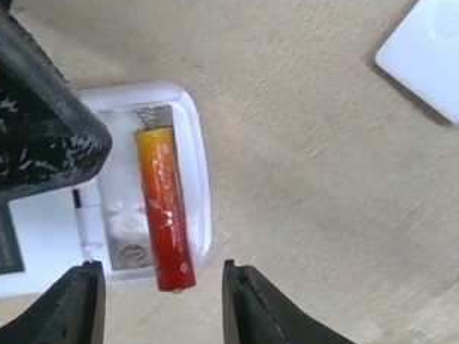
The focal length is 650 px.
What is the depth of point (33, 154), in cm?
11.6
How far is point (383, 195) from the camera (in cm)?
18.9
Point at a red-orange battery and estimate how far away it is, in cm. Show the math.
Pixel: (154, 140)
Edges: (153, 128), (178, 290)
Apparent span = √((178 - 153)² + (290 - 128)²) = 164 px
True span ≈ 4.3 cm
Distance from the camera = focal length × true span / apparent span = 650 × 4.3 / 164 = 17.0 cm
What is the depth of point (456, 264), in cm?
19.7
